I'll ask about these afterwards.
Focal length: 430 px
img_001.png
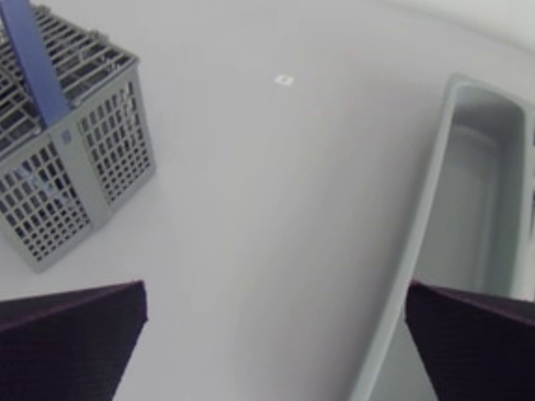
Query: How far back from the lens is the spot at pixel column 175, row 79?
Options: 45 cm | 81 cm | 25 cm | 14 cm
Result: 45 cm
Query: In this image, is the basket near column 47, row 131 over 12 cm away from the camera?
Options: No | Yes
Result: Yes
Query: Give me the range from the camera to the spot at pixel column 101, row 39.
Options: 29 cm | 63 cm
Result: 29 cm
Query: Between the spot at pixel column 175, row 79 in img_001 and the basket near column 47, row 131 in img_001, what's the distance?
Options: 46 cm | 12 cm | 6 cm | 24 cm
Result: 24 cm
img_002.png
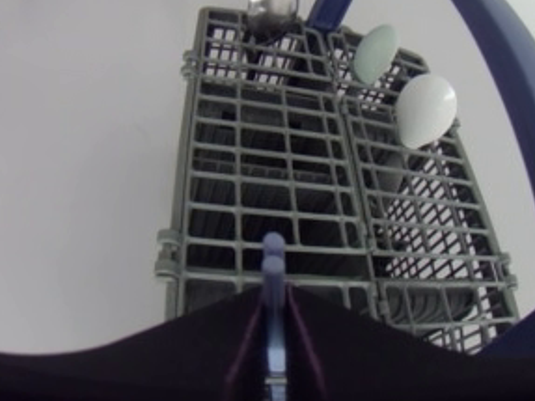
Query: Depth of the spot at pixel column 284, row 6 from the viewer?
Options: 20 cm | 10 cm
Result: 20 cm
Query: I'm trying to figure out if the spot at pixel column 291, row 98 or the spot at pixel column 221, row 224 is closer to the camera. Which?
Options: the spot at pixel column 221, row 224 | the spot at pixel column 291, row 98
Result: the spot at pixel column 221, row 224
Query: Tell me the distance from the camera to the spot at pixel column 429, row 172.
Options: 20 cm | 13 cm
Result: 20 cm
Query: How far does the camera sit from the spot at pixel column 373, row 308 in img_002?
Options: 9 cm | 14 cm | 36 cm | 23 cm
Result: 14 cm
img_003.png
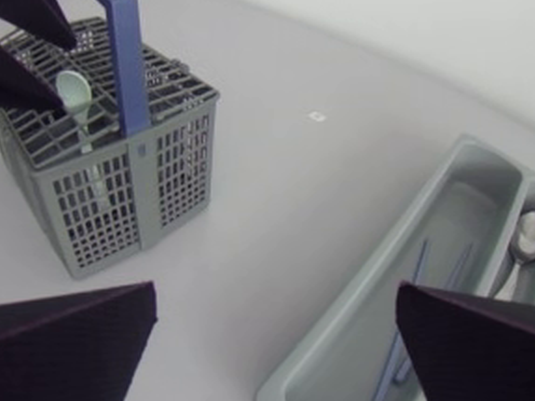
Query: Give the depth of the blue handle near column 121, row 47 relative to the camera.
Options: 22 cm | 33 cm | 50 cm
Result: 22 cm
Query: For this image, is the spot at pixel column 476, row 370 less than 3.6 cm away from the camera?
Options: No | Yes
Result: No
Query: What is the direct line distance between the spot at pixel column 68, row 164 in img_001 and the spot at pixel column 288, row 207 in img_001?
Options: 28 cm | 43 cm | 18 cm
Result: 18 cm
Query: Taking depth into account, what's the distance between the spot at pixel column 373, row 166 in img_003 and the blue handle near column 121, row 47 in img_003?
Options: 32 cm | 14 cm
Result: 32 cm
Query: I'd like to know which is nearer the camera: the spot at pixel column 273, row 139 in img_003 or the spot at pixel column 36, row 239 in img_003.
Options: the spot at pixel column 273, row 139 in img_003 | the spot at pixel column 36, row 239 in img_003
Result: the spot at pixel column 36, row 239 in img_003
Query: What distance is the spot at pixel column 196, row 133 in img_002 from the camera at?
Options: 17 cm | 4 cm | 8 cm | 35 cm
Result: 17 cm
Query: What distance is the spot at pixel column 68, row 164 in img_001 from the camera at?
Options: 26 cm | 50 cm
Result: 26 cm
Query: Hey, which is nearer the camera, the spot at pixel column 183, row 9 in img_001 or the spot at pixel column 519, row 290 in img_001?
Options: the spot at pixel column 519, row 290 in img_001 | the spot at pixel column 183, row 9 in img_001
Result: the spot at pixel column 519, row 290 in img_001
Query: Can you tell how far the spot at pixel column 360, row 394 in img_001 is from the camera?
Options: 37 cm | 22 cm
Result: 22 cm
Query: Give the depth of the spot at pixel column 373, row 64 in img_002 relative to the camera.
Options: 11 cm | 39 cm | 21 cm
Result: 21 cm
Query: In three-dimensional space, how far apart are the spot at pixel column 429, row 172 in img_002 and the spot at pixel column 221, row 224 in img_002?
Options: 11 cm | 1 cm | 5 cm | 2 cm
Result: 11 cm
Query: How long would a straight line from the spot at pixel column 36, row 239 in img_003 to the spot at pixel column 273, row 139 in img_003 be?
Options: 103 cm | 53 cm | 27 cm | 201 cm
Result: 27 cm
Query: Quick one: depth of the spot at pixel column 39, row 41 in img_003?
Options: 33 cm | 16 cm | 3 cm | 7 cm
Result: 33 cm
